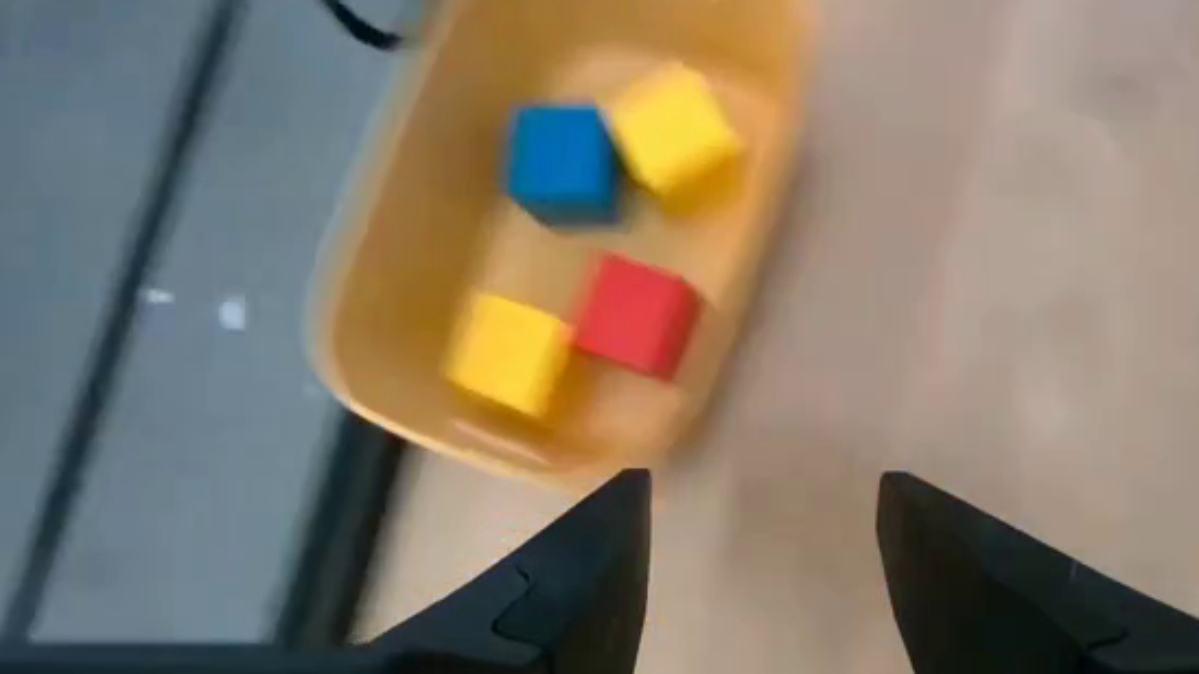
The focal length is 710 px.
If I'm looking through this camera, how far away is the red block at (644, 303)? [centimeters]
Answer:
20.1 centimeters
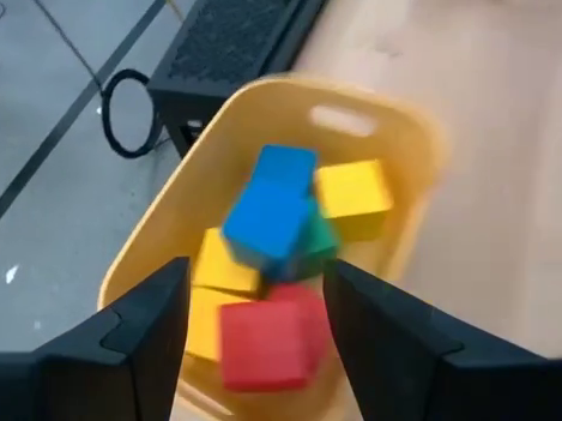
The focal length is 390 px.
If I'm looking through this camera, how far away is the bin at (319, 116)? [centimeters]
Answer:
20.1 centimeters
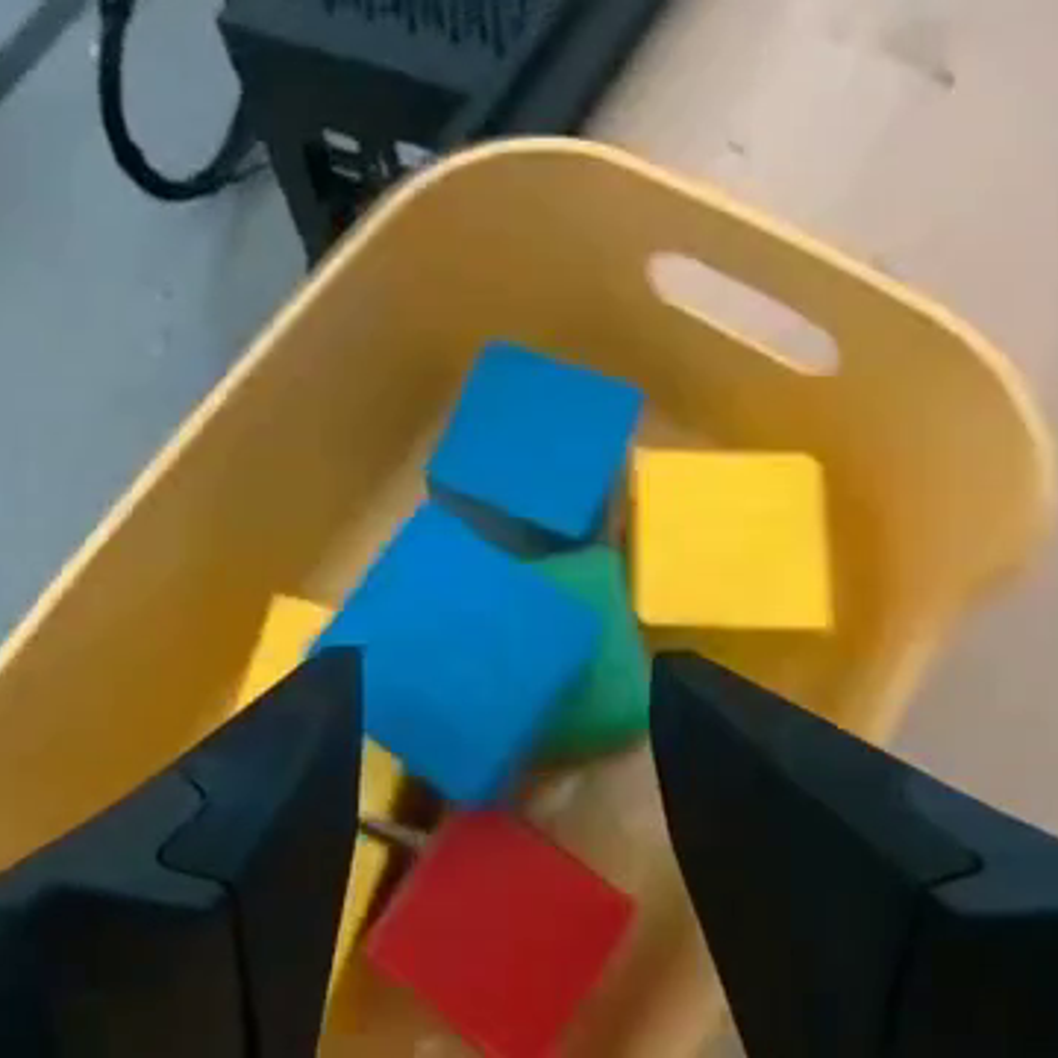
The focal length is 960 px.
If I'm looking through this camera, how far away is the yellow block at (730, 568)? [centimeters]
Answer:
14.5 centimeters
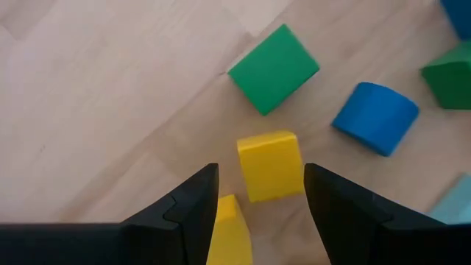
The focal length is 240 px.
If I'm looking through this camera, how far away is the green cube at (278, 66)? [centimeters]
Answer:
11.7 centimeters
